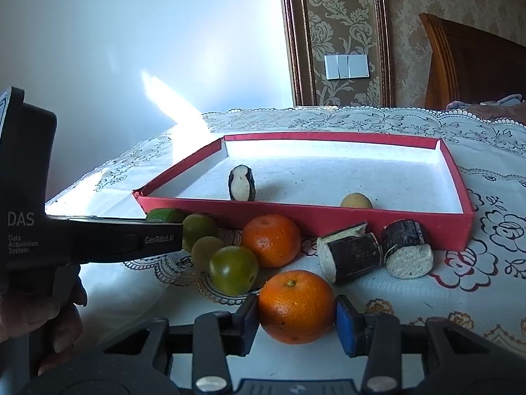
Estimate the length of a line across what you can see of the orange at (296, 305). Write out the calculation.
Actual size ≈ 3.5 cm
Edge pixels: (296, 270), (296, 343)
Size in pixels = 343 - 270 = 73 px
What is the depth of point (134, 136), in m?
0.85
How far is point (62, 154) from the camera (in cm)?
76.0
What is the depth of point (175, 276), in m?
0.22
